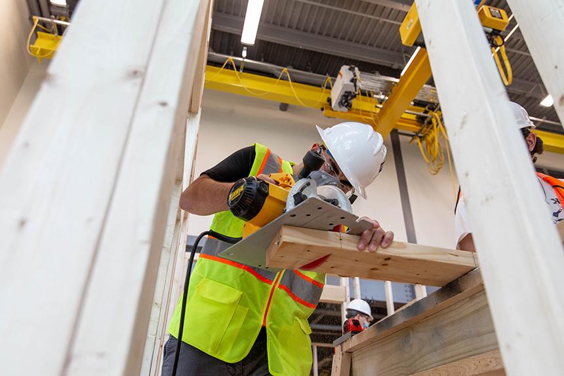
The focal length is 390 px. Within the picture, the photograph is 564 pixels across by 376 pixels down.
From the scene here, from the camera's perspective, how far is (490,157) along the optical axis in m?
0.55

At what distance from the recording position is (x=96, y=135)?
54cm

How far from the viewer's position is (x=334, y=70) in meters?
5.24

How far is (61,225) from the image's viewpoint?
48 centimetres

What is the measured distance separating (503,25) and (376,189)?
2.17 meters

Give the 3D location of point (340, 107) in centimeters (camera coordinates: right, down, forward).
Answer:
(64, -87, 427)

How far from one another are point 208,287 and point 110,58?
1007 mm

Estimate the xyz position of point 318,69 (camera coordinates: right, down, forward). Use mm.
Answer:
(482, -1562, 5223)

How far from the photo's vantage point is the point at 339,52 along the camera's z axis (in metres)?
4.72

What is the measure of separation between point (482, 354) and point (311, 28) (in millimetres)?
4267

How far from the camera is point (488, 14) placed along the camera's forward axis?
319 centimetres

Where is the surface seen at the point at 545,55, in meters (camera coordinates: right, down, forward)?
(0.49, -0.25, 0.73)

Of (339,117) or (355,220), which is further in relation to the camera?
(339,117)

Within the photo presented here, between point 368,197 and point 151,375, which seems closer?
point 151,375

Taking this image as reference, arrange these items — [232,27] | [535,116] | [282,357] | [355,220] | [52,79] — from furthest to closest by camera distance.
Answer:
[535,116] > [232,27] > [282,357] > [355,220] > [52,79]

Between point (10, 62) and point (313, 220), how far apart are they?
4424 millimetres

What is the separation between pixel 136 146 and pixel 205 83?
4.13 m

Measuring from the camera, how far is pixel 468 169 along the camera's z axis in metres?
0.58

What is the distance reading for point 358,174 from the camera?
5.06 ft

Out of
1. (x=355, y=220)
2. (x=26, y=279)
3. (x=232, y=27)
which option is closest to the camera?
(x=26, y=279)

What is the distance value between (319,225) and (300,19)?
4.11m

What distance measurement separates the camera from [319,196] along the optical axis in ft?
3.34

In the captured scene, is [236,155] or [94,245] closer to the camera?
[94,245]
